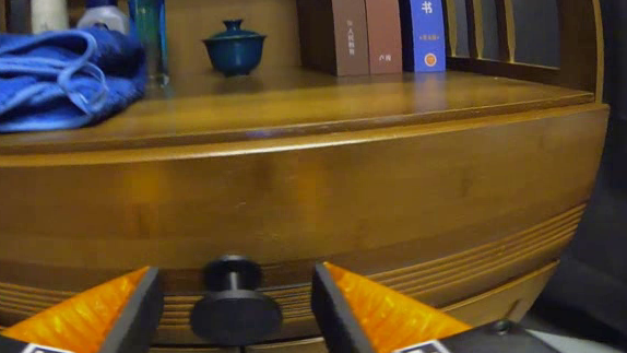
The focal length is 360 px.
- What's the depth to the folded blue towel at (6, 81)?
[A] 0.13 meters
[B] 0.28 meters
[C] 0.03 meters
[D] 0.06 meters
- A
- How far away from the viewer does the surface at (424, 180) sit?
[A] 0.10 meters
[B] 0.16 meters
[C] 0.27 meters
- B
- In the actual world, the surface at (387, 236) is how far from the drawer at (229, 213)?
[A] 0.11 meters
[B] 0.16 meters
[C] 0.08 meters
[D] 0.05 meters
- C
